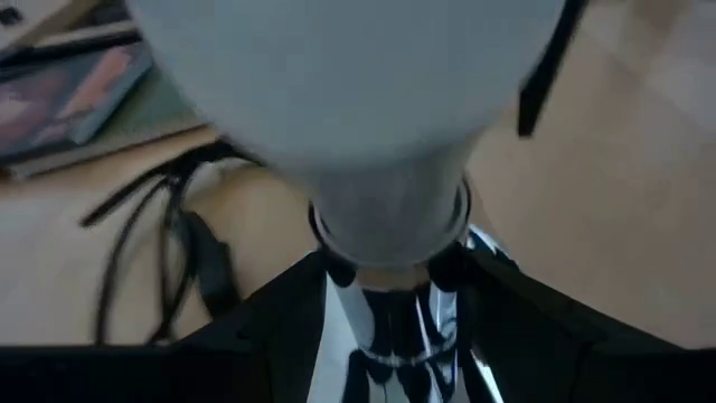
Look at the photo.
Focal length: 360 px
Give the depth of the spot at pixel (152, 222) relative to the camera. About 22.7 centimeters
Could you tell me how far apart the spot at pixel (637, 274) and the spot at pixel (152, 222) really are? About 26.4 centimeters
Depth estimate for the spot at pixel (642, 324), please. About 14.6 centimeters
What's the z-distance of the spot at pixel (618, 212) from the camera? About 18.3 centimeters
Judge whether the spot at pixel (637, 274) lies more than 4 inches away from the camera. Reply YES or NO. YES
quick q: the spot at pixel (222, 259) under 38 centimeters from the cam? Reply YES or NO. YES
